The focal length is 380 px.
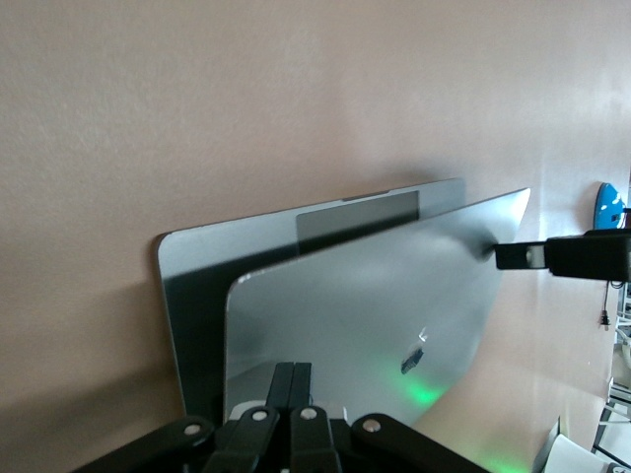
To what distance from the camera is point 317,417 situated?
0.116 metres

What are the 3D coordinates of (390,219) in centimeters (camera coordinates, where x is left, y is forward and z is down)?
(-5.7, 30.3, -1.7)

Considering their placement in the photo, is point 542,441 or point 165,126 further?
point 542,441

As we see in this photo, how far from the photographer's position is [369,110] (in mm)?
280

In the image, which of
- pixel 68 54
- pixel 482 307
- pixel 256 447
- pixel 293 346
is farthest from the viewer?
pixel 482 307

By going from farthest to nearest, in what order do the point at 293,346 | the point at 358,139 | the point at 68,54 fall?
the point at 358,139 > the point at 293,346 > the point at 68,54

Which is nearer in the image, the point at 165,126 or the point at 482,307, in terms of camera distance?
the point at 165,126

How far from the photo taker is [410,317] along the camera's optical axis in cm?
29.0

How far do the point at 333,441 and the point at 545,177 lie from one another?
58.9 cm

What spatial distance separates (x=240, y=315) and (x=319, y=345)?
62 millimetres

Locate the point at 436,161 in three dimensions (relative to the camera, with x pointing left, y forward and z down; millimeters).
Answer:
(-108, 350, -73)

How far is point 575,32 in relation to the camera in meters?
0.599

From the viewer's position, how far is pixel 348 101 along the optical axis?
0.264m

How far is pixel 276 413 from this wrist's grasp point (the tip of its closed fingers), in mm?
45

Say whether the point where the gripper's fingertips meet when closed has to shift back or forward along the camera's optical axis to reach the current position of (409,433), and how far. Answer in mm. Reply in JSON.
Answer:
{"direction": "back", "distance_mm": 59}

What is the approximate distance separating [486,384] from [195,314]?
431 mm

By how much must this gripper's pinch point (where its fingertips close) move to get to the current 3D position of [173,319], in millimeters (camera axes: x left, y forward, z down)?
(61, 21, -24)

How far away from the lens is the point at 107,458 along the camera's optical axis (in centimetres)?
9.7

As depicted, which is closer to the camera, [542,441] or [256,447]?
[256,447]

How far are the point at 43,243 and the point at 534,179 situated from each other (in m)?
0.575

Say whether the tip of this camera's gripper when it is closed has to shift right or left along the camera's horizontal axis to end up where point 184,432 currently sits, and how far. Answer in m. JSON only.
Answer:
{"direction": "left", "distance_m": 0.027}

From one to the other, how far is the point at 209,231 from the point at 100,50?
3.59 inches

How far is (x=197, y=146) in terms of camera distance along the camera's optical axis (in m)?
0.193

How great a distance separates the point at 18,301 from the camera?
148 millimetres

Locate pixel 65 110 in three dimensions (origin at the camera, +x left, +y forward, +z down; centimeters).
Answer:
(10.2, 15.3, -5.2)

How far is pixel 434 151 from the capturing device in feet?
1.137

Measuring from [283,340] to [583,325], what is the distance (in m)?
0.901
